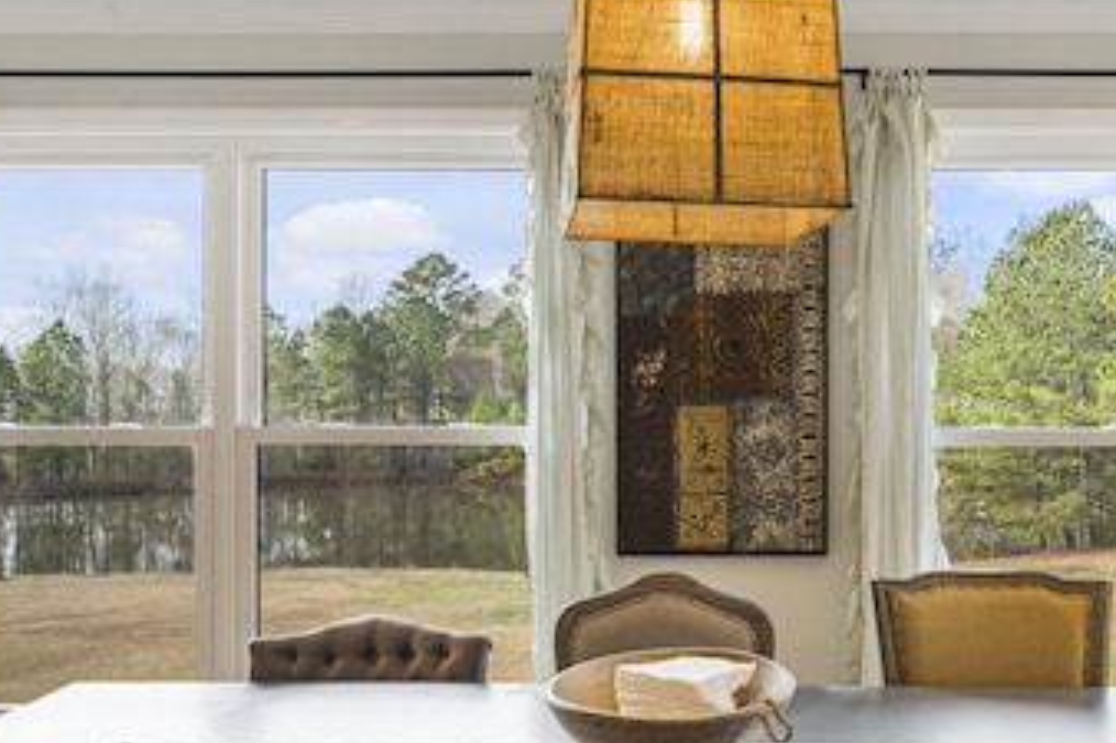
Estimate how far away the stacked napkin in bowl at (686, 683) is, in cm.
186.9
